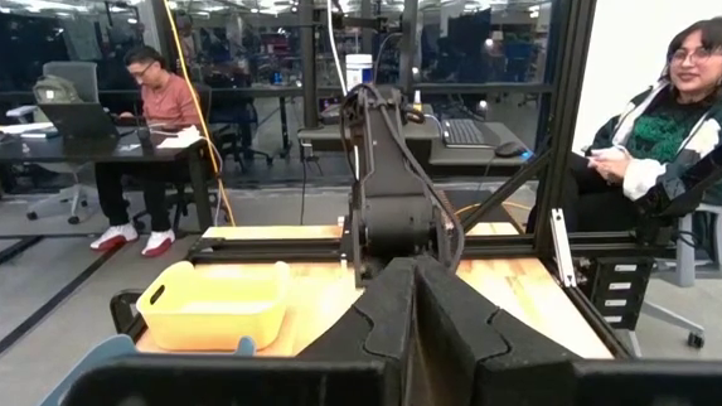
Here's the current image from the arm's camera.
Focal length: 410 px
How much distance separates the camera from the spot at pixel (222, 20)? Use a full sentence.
In camera coordinates, the spot at pixel (222, 20) has a depth of 3.26 m.
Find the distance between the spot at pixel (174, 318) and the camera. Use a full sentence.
The spot at pixel (174, 318) sits 0.57 m from the camera.
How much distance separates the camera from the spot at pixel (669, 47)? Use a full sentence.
The scene depth at the spot at pixel (669, 47) is 1.47 m.
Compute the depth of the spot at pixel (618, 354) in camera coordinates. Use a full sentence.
The depth of the spot at pixel (618, 354) is 0.57 m.
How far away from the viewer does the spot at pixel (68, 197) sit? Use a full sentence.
The z-distance from the camera to the spot at pixel (68, 197) is 3.28 m.
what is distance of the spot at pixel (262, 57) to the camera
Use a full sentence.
Looking through the camera, the spot at pixel (262, 57) is about 3.36 m away.
